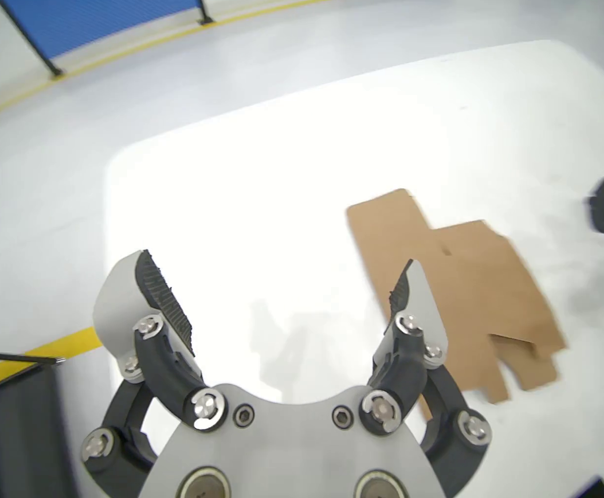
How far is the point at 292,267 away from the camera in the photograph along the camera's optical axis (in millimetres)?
260

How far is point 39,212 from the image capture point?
1.137 metres

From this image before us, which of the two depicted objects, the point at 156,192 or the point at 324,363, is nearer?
the point at 324,363

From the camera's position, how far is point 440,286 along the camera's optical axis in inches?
9.45

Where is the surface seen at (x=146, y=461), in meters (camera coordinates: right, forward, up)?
(-0.046, 0.061, -0.063)

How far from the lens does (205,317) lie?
23.6 centimetres

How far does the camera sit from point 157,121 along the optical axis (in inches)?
54.30

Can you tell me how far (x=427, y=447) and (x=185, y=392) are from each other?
0.074 m

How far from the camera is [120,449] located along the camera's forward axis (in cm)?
5.8

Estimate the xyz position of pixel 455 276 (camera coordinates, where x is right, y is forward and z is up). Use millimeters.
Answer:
(156, 240, -28)

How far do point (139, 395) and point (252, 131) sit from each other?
0.371 m

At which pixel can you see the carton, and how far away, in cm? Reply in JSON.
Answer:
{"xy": [457, 287], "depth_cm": 23.6}

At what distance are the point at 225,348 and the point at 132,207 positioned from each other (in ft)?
0.755

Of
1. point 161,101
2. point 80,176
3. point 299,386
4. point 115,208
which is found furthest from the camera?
point 161,101

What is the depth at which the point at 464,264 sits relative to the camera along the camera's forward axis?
24.5cm

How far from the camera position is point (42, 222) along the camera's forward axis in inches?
43.85

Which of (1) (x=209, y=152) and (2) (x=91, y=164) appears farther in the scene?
(2) (x=91, y=164)

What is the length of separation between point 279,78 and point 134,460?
1903mm
